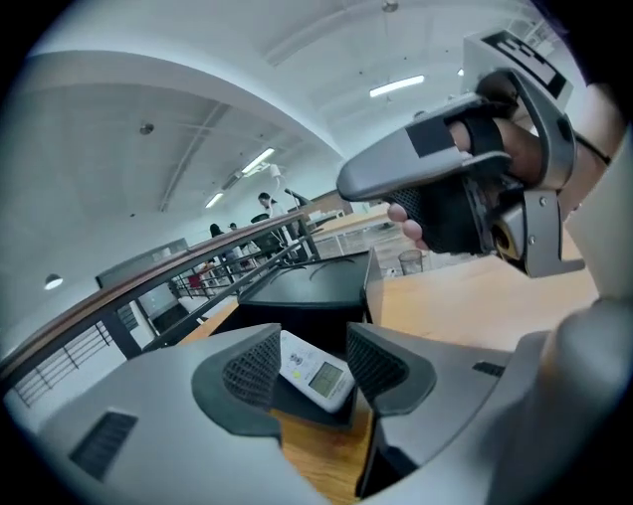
In camera coordinates, the surface at (288, 140) has a depth of four hundred seven centimetres.
Of the pair the surface at (251, 191) and the surface at (242, 120), the one farther out is the surface at (251, 191).
From the viewpoint of this photo, the surface at (348, 155) is four hundred nineteen centimetres away.
Measured from the camera, the surface at (201, 226) is five hundred forty-five centimetres away.
From the look of it, the surface at (326, 121) is three hundred sixty-eight centimetres from the camera.
